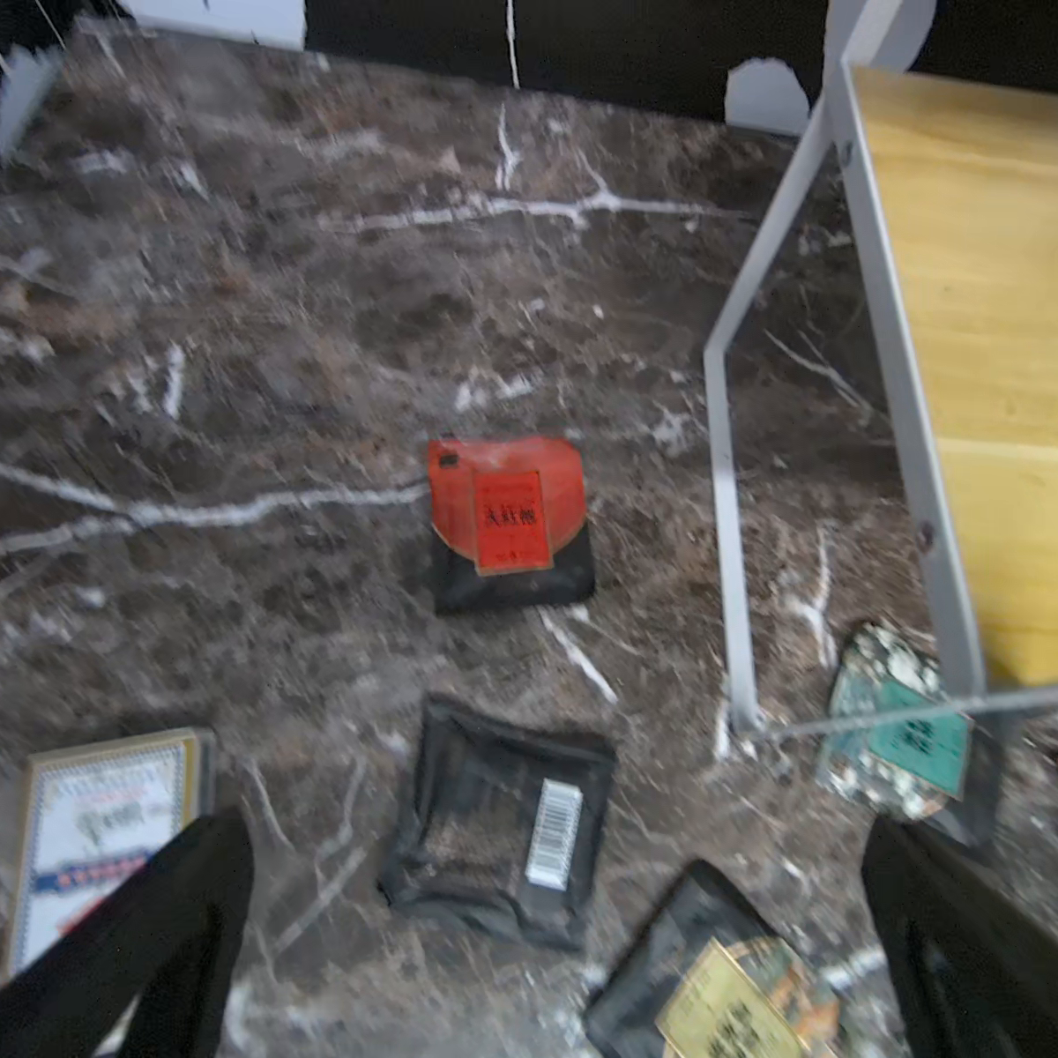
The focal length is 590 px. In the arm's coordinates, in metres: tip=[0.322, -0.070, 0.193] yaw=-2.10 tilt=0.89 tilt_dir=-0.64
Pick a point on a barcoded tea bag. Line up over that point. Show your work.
Barcoded tea bag: pixel (509, 825)
Where the gripper would land: (524, 815)
Offset right in the image ≈ -0.007 m
Offset up in the image ≈ -0.004 m
Image right, in the arm's axes = (cos(yaw), sin(yaw)) = (cos(-2.10), sin(-2.10)) = (-0.505, -0.863)
Image up, in the arm's axes = (-sin(yaw), cos(yaw)) = (0.863, -0.505)
Move = offset right × image right + offset up × image up = -0.007 × (-0.505, -0.863) + (-0.004) × (0.863, -0.505) = (0.000, 0.008) m
Target = tip + move = (0.322, -0.070) + (0.000, 0.008) = (0.322, -0.062) m
Distance to move = √(0.000² + 0.008²) = 0.008 m
Lined up before the move (within 0.02 m)? 0.008 < 0.02, so yes
